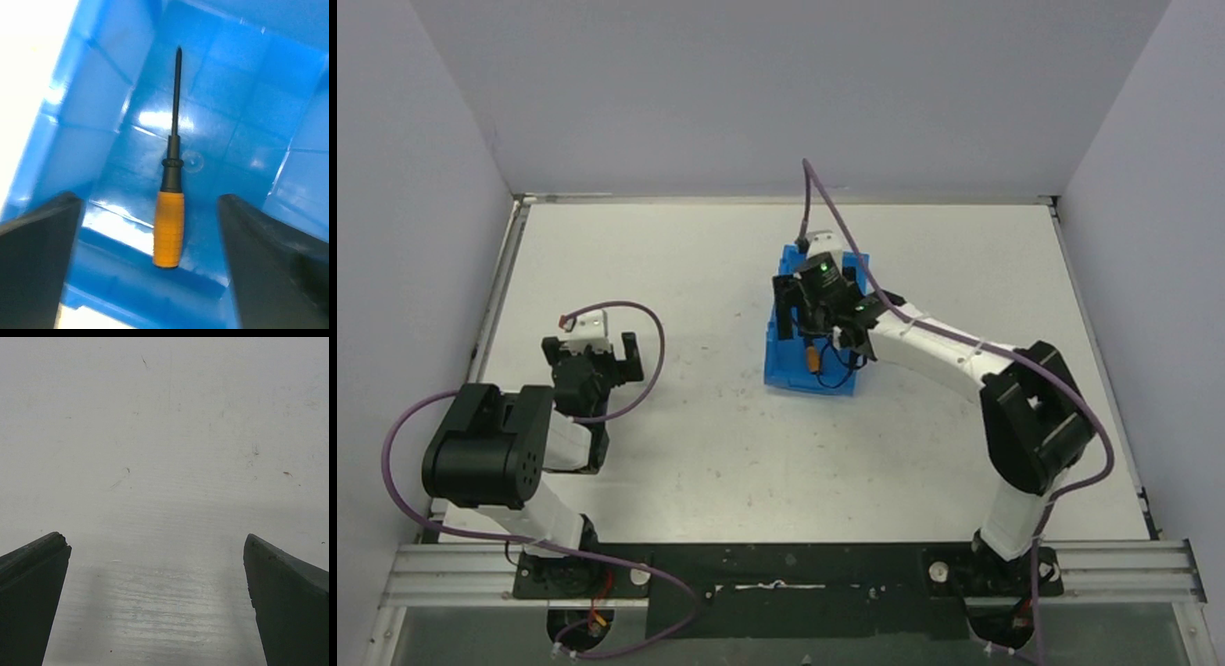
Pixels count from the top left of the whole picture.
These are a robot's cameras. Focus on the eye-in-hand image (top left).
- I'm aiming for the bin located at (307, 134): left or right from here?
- right
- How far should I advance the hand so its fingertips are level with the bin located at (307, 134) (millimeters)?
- 68 millimeters
